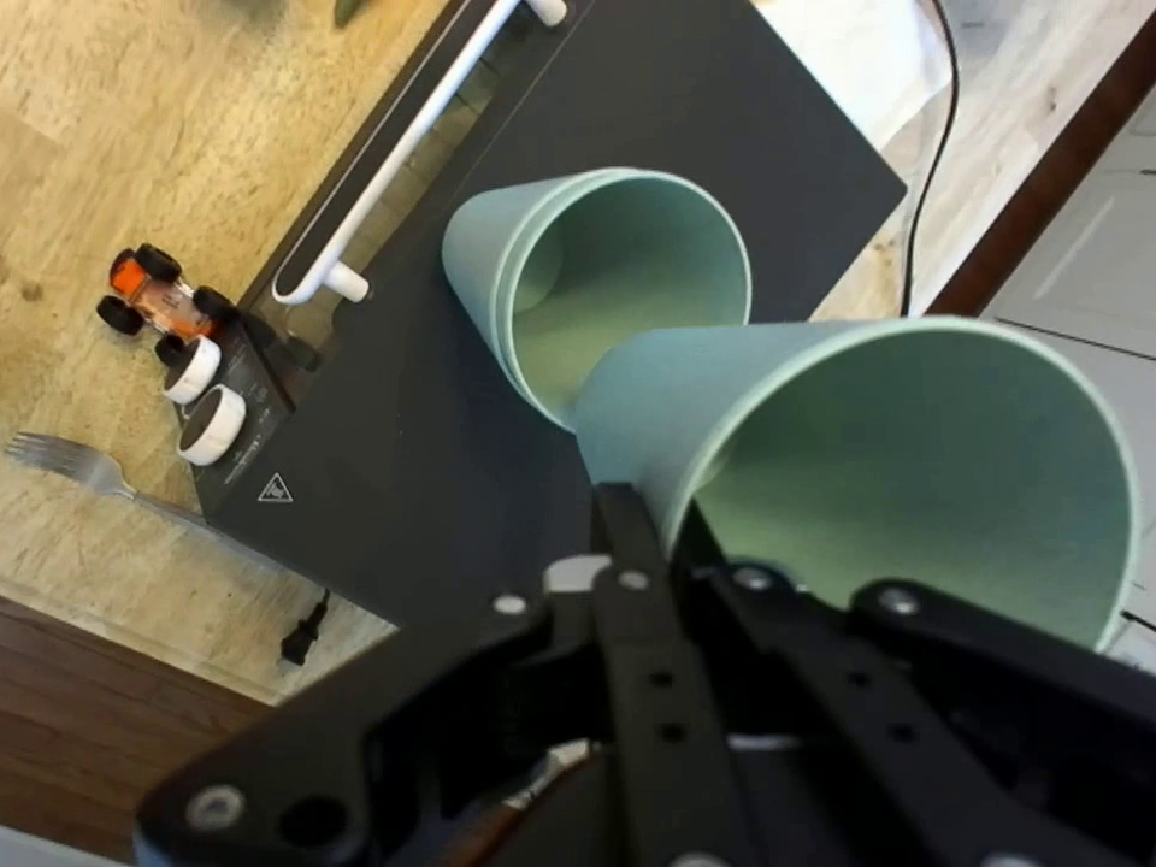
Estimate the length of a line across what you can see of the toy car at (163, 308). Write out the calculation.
Actual span ≈ 7.0 cm
Endpoints: (109, 269), (202, 336)
Span in pixels = sqrt((202 - 109)^2 + (336 - 269)^2) = 115 px
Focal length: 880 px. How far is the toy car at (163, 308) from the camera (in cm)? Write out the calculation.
Depth = focal length * actual span / span in pixels = 880 * 7.0 / 115 = 53.6 cm
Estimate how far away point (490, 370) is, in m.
0.44
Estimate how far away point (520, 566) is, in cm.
48.0
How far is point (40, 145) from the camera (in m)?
0.53
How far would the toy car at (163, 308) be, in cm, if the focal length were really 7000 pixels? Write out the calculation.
Depth = focal length * actual span / span in pixels = 7000 * 7.0 / 115 = 426.1 cm
